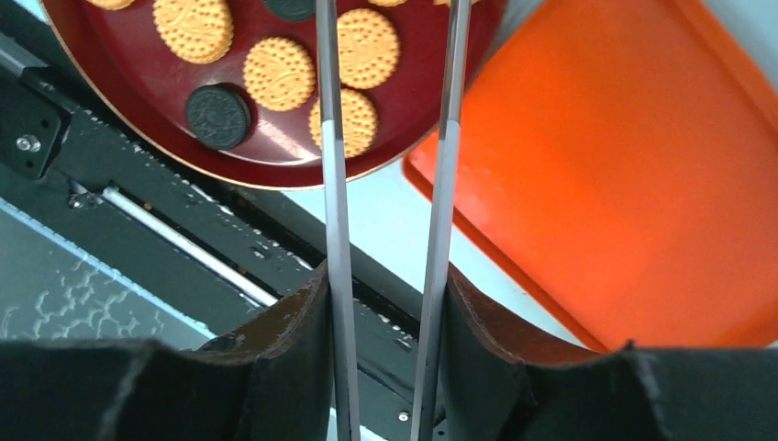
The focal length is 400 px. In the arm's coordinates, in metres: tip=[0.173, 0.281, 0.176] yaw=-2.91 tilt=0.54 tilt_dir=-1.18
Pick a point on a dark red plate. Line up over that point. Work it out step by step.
Dark red plate: pixel (144, 82)
Spot straight below the gripper: (409, 170)
Gap right in the image ≈ -0.196 m
Gap up in the image ≈ 0.061 m
Image right, in the arm's axes = (cos(yaw), sin(yaw)) = (cos(-2.91), sin(-2.91)) = (-0.973, -0.230)
Image up, in the arm's axes = (-sin(yaw), cos(yaw)) = (0.230, -0.973)
Move = gap right × image right + gap up × image up = -0.196 × (-0.973, -0.230) + 0.061 × (0.230, -0.973) = (0.205, -0.014) m
Goal = tip + move = (0.173, 0.281) + (0.205, -0.014) = (0.378, 0.267) m
Distance to move = √(0.205² + (-0.014)²) = 0.205 m
Already lined up (within 0.02 m)? 0.205 ≥ 0.02, so no
